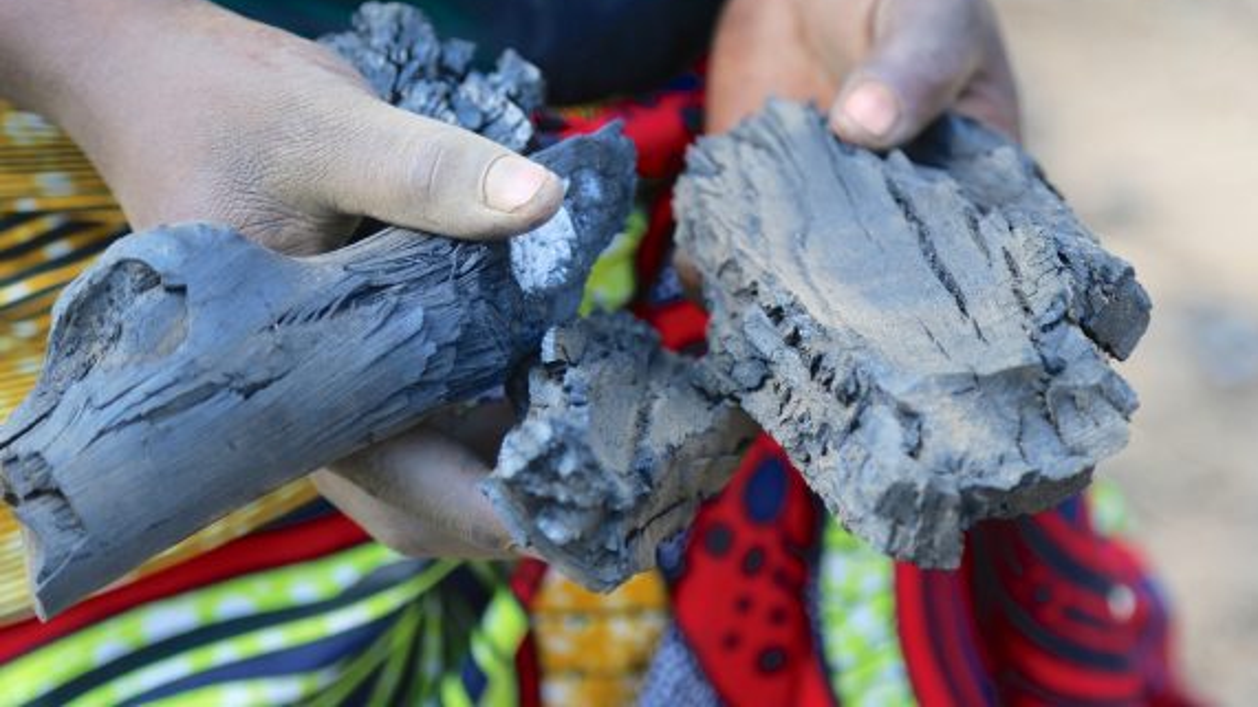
Q1. Compute the norm of the vector from the charcoal piece at (913, 322) to the surface at (397, 223).
1) 6.1 cm
2) 2.9 cm
3) 1.4 cm
4) 12.6 cm
A1. 4

Q2. How far away does the charcoal piece at (913, 322) sit from the point where this was shot?
1) 30.5 cm
2) 56.7 cm
A2. 2

Q3. How far are the surface at (562, 459) and the surface at (170, 331) from each other?
1) 9.2 cm
2) 4.9 cm
A3. 1

Q4. how far away is the surface at (124, 454) from the camera in this shot
1) 51.5 cm
2) 78.6 cm
3) 33.7 cm
A4. 1

Q5. Can you tell how far the surface at (397, 223) is from the camera?
1) 246.4 cm
2) 56.8 cm
3) 513.4 cm
4) 118.3 cm
A5. 2

Q6. I want to know how far the surface at (170, 331) is from the camera.
1) 52.6 cm
2) 94.4 cm
A6. 1

